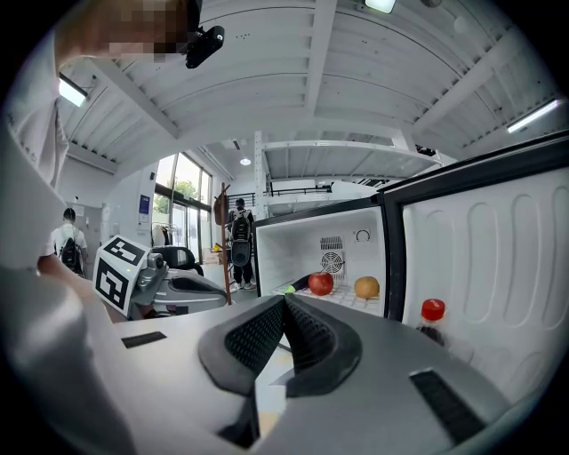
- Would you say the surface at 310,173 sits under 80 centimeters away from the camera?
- no
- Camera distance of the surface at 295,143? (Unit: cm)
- approximately 85.9 centimeters
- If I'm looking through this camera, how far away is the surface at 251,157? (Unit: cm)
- approximately 537.0 centimeters
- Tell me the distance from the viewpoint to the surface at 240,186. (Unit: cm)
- approximately 671.5 centimeters
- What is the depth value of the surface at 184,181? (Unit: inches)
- approximately 165.1 inches
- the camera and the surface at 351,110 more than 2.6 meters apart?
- no
